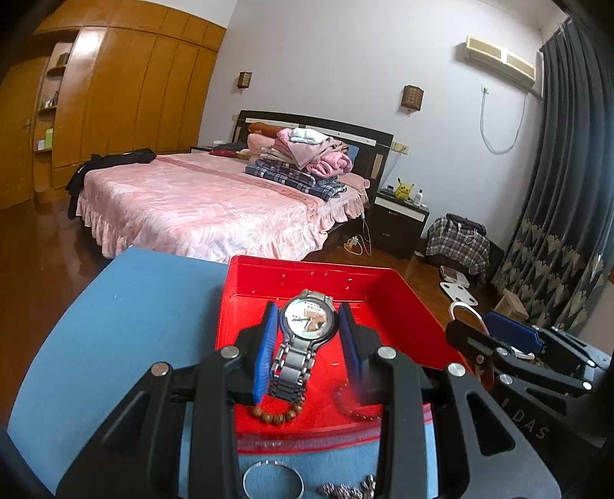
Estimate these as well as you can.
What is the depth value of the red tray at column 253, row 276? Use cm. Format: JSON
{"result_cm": 31.7}
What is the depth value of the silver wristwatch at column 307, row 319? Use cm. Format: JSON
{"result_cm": 11.1}
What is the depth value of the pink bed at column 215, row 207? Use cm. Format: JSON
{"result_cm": 76.3}
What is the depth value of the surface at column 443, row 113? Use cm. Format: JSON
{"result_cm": 171.6}
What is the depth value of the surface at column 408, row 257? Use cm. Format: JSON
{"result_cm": 193.5}
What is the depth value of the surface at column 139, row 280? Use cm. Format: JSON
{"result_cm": 29.3}
